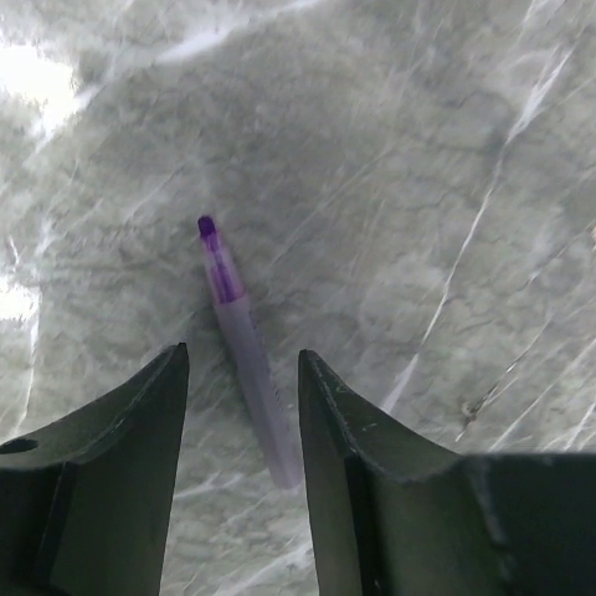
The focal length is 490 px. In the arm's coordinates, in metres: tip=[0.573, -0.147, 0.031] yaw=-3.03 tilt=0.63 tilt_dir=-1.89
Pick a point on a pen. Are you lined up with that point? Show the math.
Pen: pixel (230, 297)
Going straight down, the gripper lands at: (241, 356)
Gap right in the image ≈ -0.003 m
Gap up in the image ≈ 0.019 m
Image right, in the arm's axes = (cos(yaw), sin(yaw)) = (cos(-3.03), sin(-3.03)) = (-0.994, -0.111)
Image up, in the arm's axes = (-sin(yaw), cos(yaw)) = (0.111, -0.994)
Move = gap right × image right + gap up × image up = -0.003 × (-0.994, -0.111) + 0.019 × (0.111, -0.994) = (0.005, -0.019) m
Target = tip + move = (0.573, -0.147) + (0.005, -0.019) = (0.578, -0.166) m
Length of the move = √(0.005² + (-0.019)²) = 0.01965 m
Lined up (within 0.02 m)? 0.01965 < 0.02, so yes
